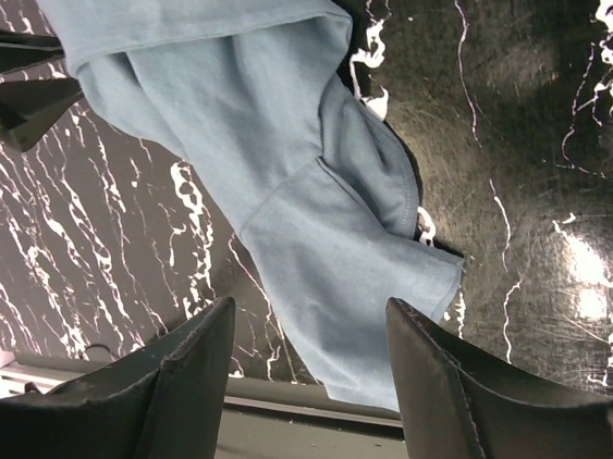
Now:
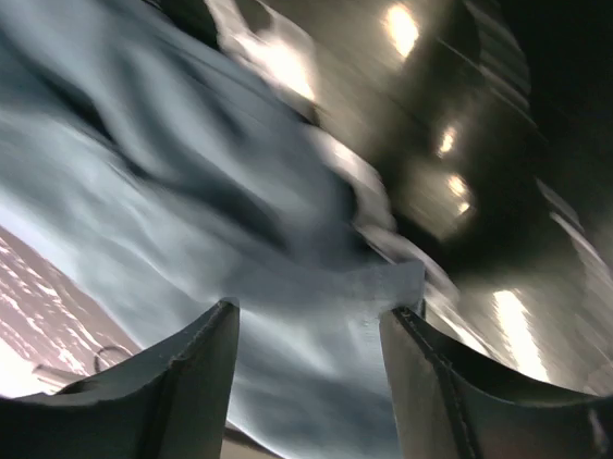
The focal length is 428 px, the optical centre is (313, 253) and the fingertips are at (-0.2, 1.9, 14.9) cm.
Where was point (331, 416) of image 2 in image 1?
[368, 341]
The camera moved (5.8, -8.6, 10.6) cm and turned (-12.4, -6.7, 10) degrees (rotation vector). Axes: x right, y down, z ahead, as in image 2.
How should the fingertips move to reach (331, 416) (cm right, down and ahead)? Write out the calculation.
Match in image 1: (368, 341)
Lens distortion: small
Without the rotation = (368, 341) rotated by (12.4, 6.7, -10) degrees = (425, 233)
Parallax in y = 233 - 416 = -183 px
Pixels from centre = 233 - 253 = -20 px
Depth = (focal length * move down - pixels from centre * move ahead) / parallax = (428 * (-8.6) - (-20) * 10.6) / (-183) = (-3680.8 - (-212)) / (-183) = -3468.8 / (-183) = 19.0 cm
Right of the camera = (x - centre x) * depth / focal length = (331 - 313) * 19.0 / 428 = 0.8 cm
Down from the camera = (y - centre y) * depth / focal length = (416 - 253) * 19.0 / 428 = 7.2 cm
Offset = (right, down, depth) - fingertips = (0.8, 7.2, 19.0) - (-0.2, 1.9, 14.9) = (1.0, 5.3, 4.1) cm
Would the fingertips close on that exact spot? no
